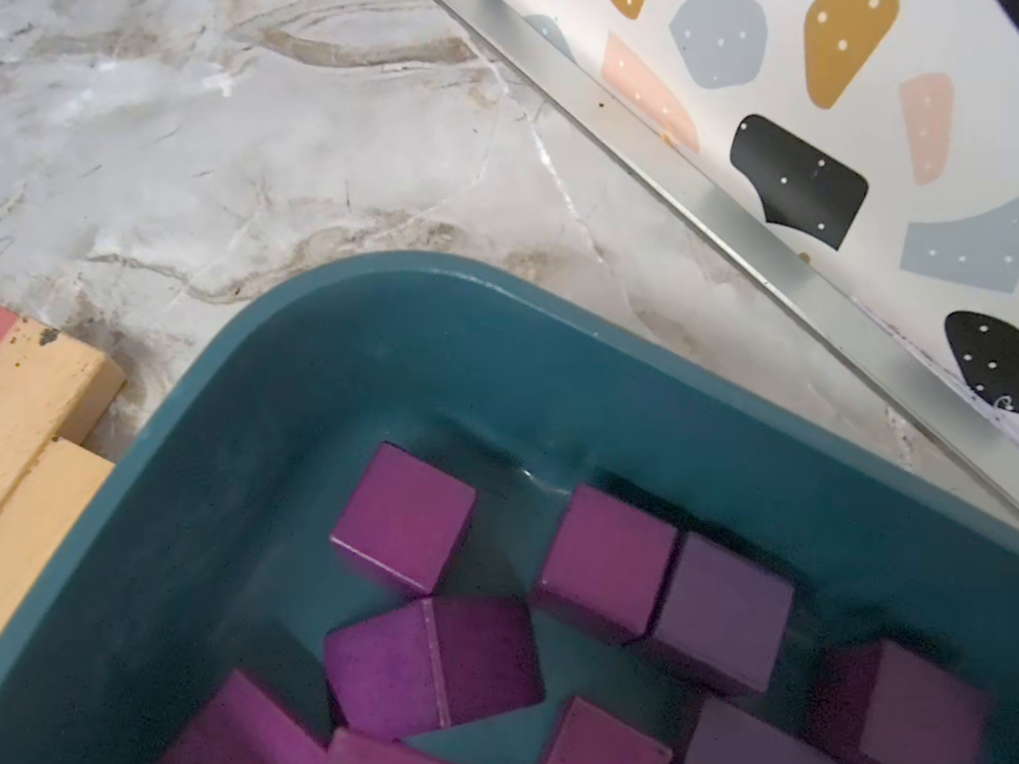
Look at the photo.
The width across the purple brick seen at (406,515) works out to 29 mm.
